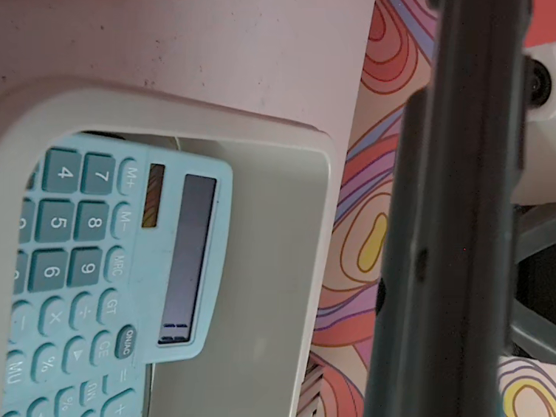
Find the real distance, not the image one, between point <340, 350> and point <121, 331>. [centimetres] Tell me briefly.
About 56.4cm, straight-line.
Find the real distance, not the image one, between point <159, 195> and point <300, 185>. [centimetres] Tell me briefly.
About 7.8cm, straight-line.
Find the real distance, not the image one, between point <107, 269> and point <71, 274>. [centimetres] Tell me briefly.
About 1.7cm, straight-line.
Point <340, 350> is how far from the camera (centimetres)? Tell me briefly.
Depth: 81.9cm.
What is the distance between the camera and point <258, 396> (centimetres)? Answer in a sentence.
That's 35.5cm.
